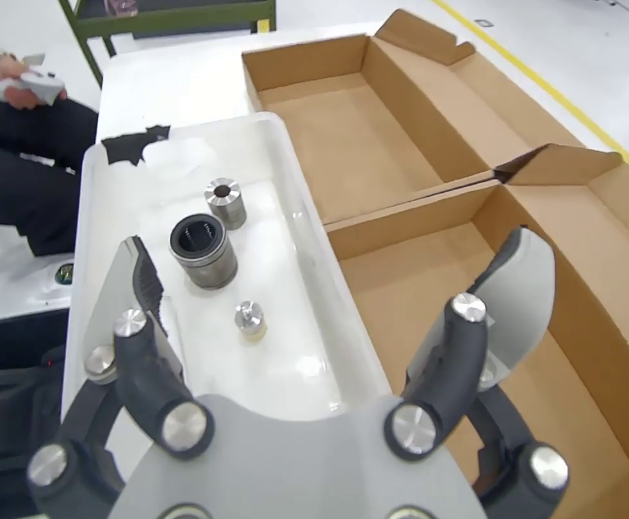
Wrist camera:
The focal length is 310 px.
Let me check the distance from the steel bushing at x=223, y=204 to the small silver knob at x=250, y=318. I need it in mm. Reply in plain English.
About 120 mm.
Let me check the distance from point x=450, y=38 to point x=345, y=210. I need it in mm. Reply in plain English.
About 407 mm.
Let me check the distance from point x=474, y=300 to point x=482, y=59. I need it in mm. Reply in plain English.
About 629 mm.
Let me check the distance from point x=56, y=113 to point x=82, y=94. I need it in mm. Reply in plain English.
About 1023 mm.
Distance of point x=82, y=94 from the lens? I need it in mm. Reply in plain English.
Point x=82, y=94 sits about 1254 mm away.
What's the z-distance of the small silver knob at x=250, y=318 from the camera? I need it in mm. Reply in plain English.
The depth is 288 mm.
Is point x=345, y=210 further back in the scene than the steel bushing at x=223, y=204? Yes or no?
yes
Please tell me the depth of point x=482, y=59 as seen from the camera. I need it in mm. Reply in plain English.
I'd say 509 mm.
